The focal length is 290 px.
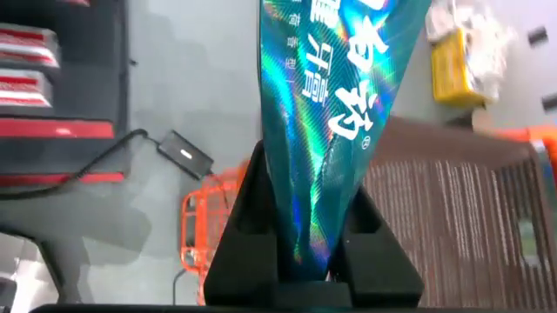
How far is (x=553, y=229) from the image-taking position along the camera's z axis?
1.607ft

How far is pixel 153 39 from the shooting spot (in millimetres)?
1093

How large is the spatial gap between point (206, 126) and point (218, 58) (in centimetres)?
30.7

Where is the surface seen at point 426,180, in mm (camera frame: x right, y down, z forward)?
(270, 44, 512)

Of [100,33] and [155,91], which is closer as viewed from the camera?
[100,33]

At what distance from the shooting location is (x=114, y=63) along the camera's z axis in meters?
0.603

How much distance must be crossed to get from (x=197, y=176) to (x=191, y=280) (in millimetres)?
366

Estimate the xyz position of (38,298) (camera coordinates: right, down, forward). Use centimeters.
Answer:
(-56.9, 34.1, 67.5)

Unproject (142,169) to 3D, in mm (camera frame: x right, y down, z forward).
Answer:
(-452, 47, 953)

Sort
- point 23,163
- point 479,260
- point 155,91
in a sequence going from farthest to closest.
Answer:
point 155,91, point 23,163, point 479,260

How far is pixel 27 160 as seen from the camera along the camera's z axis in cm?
79.7

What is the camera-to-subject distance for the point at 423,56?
1677 millimetres

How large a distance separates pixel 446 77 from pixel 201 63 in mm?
1346

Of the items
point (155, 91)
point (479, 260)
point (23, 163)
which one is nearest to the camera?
point (479, 260)

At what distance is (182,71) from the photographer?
3.687 ft

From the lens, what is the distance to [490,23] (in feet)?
5.345

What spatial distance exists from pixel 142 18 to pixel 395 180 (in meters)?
1.098

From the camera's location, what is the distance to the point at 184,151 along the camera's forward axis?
1023mm

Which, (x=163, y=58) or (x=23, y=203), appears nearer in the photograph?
(x=23, y=203)

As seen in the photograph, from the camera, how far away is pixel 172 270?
971 mm

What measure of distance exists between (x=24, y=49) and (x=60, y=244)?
0.594 meters

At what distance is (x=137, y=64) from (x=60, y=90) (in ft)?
1.831

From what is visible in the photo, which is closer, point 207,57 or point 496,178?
point 496,178
